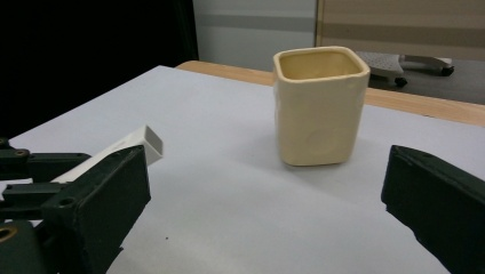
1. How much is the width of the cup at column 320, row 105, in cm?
8.0 cm
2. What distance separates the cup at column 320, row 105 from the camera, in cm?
22.4 cm
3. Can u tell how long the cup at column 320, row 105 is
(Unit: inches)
5.0 in
